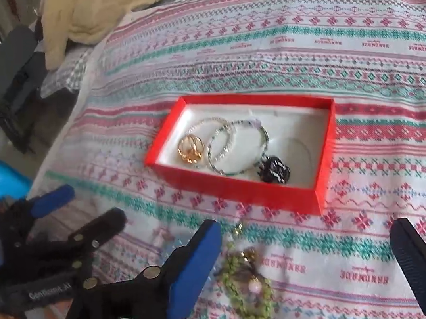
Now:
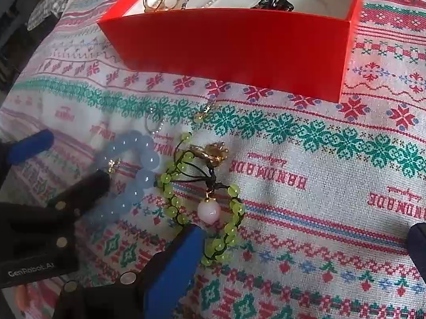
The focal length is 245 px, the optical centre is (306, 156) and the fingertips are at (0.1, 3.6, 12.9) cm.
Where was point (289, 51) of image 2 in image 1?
[286, 197]
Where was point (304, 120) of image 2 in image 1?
[300, 232]
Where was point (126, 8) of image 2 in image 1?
[161, 146]
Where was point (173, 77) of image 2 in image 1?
[210, 199]
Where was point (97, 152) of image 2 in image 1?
[161, 249]
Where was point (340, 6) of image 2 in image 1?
[316, 154]
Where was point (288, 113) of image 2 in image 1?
[291, 228]
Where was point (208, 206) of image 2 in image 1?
[254, 284]
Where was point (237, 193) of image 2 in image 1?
[266, 276]
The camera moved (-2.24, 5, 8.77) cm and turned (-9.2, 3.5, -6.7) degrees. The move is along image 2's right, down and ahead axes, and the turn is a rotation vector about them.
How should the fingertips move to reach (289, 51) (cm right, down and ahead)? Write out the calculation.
In image 1: (286, 197)
Lens distortion: too large to triangulate
Depth ≈ 10.9 cm
Right of the camera ≈ -0.8 cm
Down from the camera ≈ -5.0 cm
Offset = (right, down, depth) - fingertips = (-0.8, -5.0, 10.9) - (0.1, 3.6, 12.9) = (-0.9, -8.6, -2.0) cm
If I closed now, would that point be between the fingertips? no
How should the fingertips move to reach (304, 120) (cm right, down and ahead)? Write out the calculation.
In image 1: (300, 232)
Lens distortion: small
With the camera's turn undone = (300, 232) rotated by (9.2, -3.5, 6.7) degrees = (279, 189)
Shift in y = 189 - 120 = 69 px
Pixels from centre = 189 - 156 = 33 px
Depth = (focal length × move down - pixels from centre × move ahead) / shift = (245 × 5 - 33 × 8.77) / 69 = (1225 - 289.41) / 69 = 935.59 / 69 = 13.6 cm
Right of the camera = (x - centre x) × depth / focal length = (304 - 306) × 13.6 / 245 = -0.1 cm
Down from the camera = (y - centre y) × depth / focal length = (120 - 156) × 13.6 / 245 = -2.0 cm
Offset = (right, down, depth) - fingertips = (-0.1, -2.0, 13.6) - (0.1, 3.6, 12.9) = (-0.2, -5.6, 0.7) cm
If I closed now, would that point be between the fingertips? no
